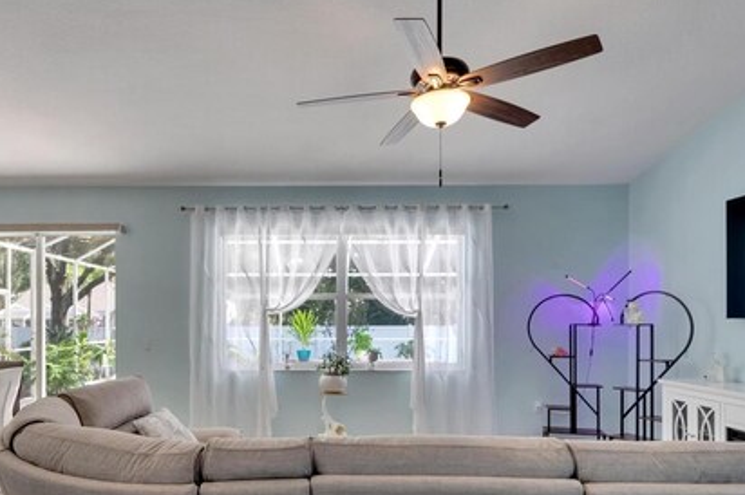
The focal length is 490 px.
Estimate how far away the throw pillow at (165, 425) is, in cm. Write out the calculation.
Opposite edges: (133, 427), (195, 434)
True size: about 32.7 cm
Size in pixels = sqrt((195 - 133)^2 + (434 - 427)^2) = 62 px
Depth = focal length * true size / size in pixels = 490 * 32.7 / 62 = 258.4 cm
